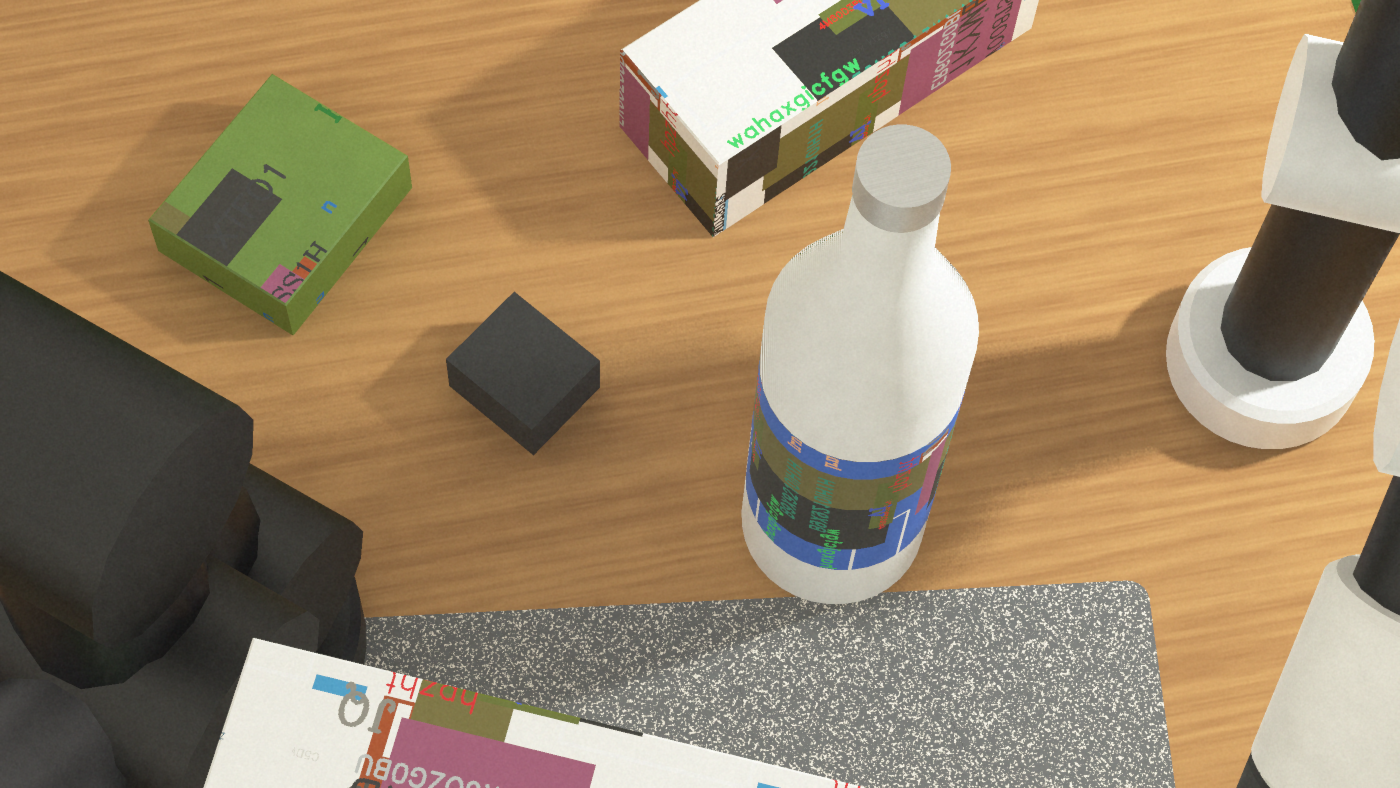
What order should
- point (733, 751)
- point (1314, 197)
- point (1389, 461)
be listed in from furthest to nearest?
point (733, 751), point (1314, 197), point (1389, 461)

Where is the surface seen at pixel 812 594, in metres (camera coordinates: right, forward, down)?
(0.046, 1.118, 0.082)

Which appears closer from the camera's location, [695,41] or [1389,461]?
[1389,461]

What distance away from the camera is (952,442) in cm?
115.8

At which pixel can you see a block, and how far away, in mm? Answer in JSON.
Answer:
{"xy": [523, 373], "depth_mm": 1135}

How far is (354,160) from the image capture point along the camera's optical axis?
1170mm

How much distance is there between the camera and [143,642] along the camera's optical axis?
2.878 feet

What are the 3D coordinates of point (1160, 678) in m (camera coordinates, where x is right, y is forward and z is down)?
(0.188, 1.117, 0.116)

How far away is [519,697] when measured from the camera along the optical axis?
43.50 inches

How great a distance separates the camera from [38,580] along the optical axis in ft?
2.675

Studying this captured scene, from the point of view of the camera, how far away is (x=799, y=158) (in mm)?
1186

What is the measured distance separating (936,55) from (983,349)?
0.131 meters

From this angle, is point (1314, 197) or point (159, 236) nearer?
point (1314, 197)

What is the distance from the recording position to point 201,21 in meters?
1.231

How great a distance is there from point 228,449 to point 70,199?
1.245ft

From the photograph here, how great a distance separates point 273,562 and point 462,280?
23.5 cm

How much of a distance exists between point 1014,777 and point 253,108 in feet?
1.407

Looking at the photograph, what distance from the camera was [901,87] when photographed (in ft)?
3.928
